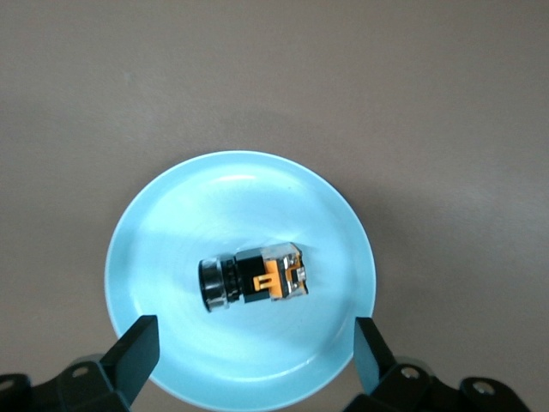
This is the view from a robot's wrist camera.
1. Gripper aimed at the blue plate seen at (171, 215), within 4cm? (yes/no)
no
2. In the gripper's camera frame: up or down to point at the orange switch seen at (257, 280)?
up
3. how far ahead of the gripper tips is the blue plate seen at (171, 215) along its axis
Report lengths in cm.
7.0cm
